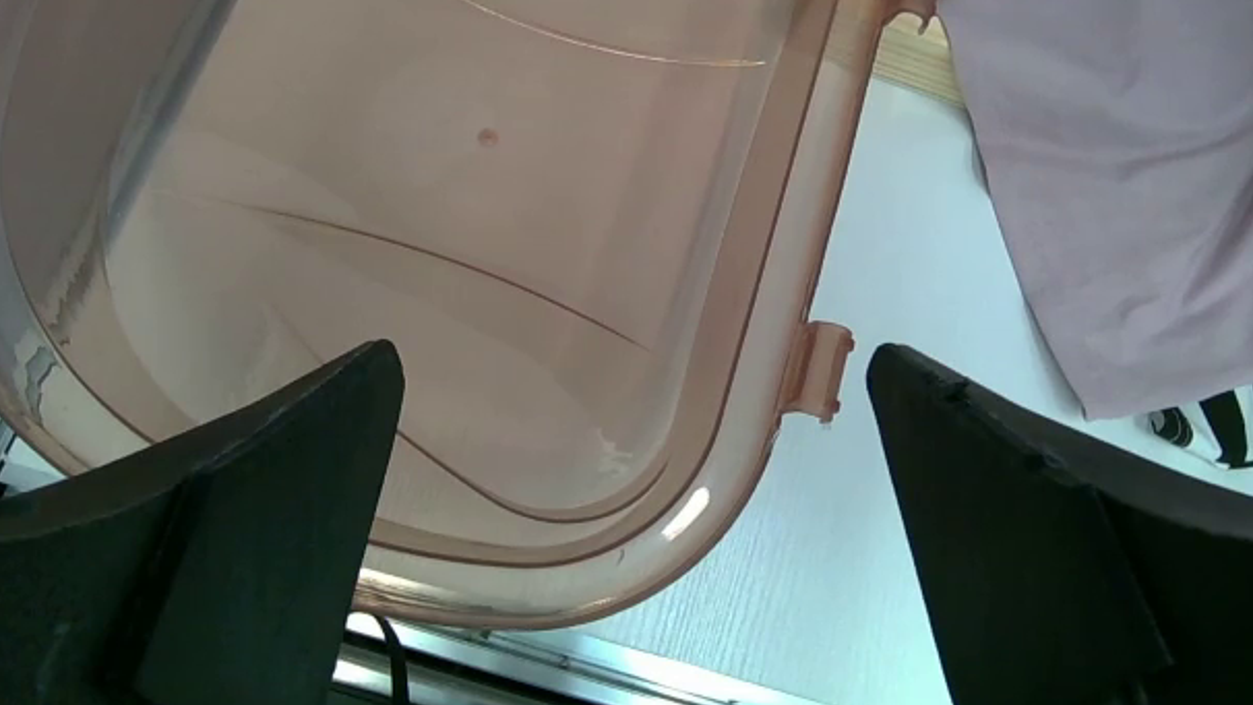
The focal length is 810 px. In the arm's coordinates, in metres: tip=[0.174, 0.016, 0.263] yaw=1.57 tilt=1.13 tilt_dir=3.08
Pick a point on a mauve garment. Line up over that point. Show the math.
Mauve garment: pixel (1129, 29)
Spot straight below the gripper: (579, 430)
Offset right in the image ≈ 0.289 m
Offset up in the image ≈ 0.214 m
Image right, in the arm's axes = (cos(yaw), sin(yaw)) = (cos(1.57), sin(1.57)) = (0.001, 1.000)
Image up, in the arm's axes = (-sin(yaw), cos(yaw)) = (-1.000, 0.001)
Move = offset right × image right + offset up × image up = 0.289 × (0.001, 1.000) + 0.214 × (-1.000, 0.001) = (-0.214, 0.289) m
Target = tip + move = (0.174, 0.016) + (-0.214, 0.289) = (-0.040, 0.305) m
Distance to move = √((-0.214)² + 0.289²) = 0.360 m
Lined up before moving (within 0.02 m)? 0.360 ≥ 0.02, so no
